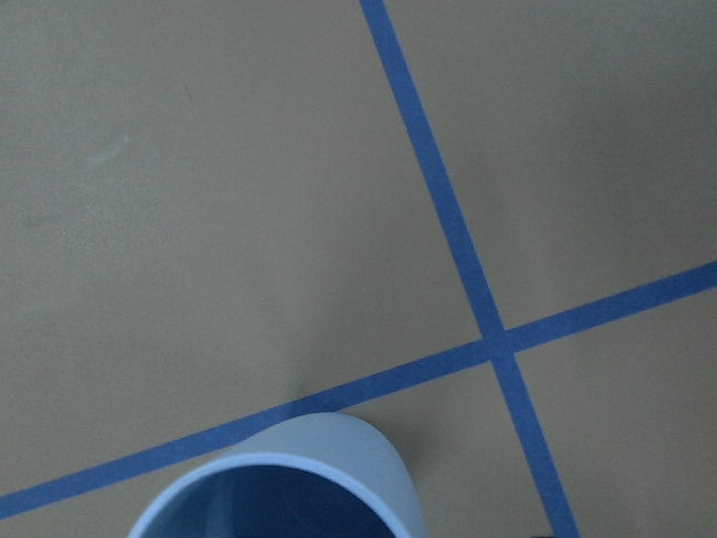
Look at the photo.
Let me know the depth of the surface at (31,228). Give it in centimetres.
25.0
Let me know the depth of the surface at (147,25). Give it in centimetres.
24.9
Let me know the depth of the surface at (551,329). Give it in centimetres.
22.0
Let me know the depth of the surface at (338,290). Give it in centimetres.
23.1
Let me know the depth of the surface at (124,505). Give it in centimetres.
23.7
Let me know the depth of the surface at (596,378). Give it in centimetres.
21.7
